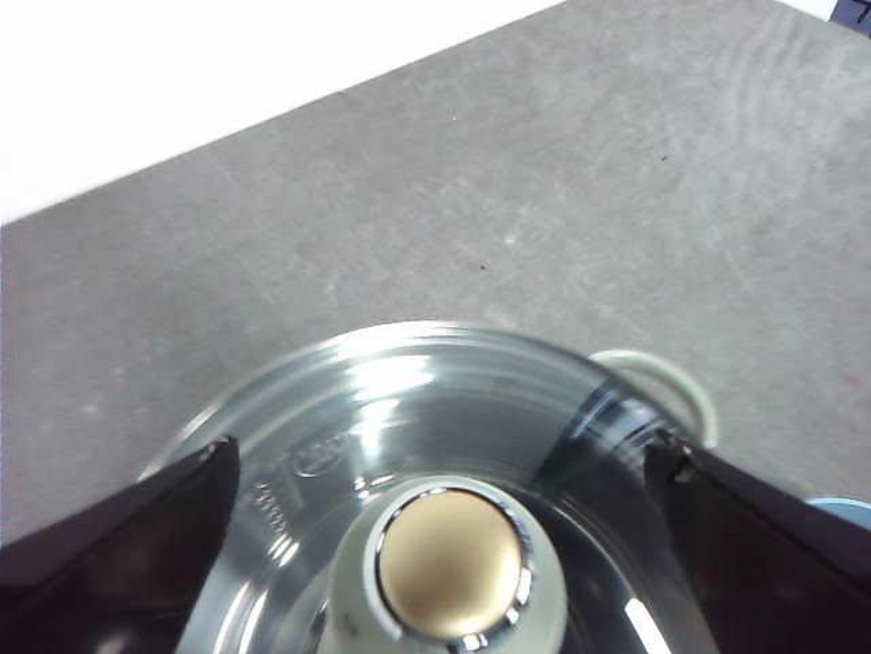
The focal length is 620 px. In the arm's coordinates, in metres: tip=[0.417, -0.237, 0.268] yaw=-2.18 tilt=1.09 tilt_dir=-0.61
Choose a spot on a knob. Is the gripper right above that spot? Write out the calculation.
Knob: at (449, 564)
Going straight down, the gripper lands at: (454, 582)
Offset right in the image ≈ -0.001 m
Offset up in the image ≈ 0.004 m
Image right, in the arm's axes = (cos(yaw), sin(yaw)) = (cos(-2.18), sin(-2.18)) = (-0.572, -0.820)
Image up, in the arm's axes = (-sin(yaw), cos(yaw)) = (0.820, -0.572)
Move = offset right × image right + offset up × image up = -0.001 × (-0.572, -0.820) + 0.004 × (0.820, -0.572) = (0.004, -0.001) m
New position = tip + move = (0.417, -0.237) + (0.004, -0.001) = (0.421, -0.238) m
Distance to move = √(0.004² + (-0.001)²) = 0.004 m
Lined up (within 0.02 m)? 0.004 < 0.02, so yes
